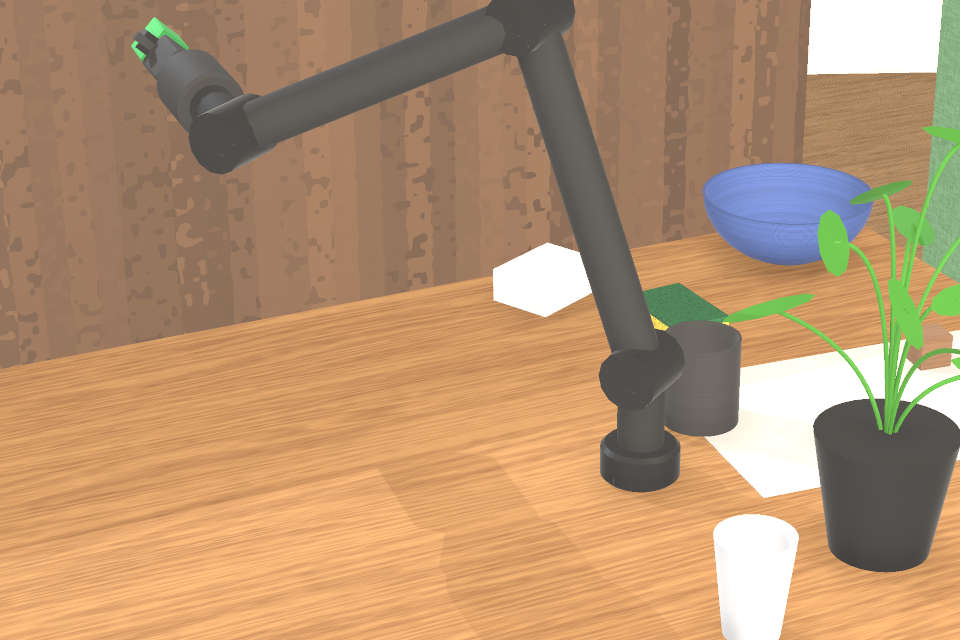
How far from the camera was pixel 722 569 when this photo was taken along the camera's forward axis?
1.741 meters

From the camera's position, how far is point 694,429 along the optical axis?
2092 mm

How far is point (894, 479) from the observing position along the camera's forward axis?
180.9 cm

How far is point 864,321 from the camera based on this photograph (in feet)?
7.651

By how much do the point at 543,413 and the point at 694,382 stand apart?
0.534 ft

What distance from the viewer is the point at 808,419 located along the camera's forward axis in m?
2.124

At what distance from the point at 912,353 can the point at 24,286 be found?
0.942m

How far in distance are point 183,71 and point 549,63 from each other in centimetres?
35.1

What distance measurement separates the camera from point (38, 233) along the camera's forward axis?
2319 mm

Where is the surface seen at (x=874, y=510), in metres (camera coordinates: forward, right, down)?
(1.831, 0.332, 0.161)

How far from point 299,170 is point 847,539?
0.837m

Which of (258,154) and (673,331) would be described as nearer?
(258,154)

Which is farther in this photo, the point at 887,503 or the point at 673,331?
the point at 673,331

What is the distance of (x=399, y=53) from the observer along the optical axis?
1.900 meters

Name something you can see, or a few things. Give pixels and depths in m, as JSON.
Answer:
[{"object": "box", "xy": [541, 280], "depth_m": 2.345}, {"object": "block", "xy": [931, 342], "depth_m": 2.209}]

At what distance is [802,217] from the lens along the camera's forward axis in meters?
2.558

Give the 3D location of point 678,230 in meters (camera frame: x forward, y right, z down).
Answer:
(2.665, 0.243, -0.110)

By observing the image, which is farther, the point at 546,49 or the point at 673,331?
the point at 673,331
